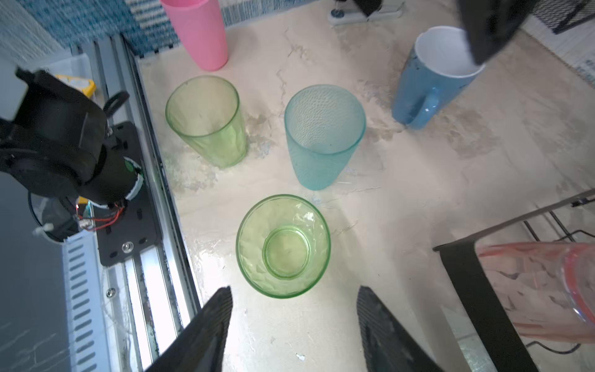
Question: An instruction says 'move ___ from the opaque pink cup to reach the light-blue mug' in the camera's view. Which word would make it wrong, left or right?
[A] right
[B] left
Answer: [B]

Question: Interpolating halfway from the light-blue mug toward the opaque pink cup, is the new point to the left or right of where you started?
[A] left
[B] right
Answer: [A]

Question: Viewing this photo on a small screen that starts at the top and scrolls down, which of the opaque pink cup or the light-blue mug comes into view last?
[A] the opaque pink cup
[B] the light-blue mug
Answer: [B]

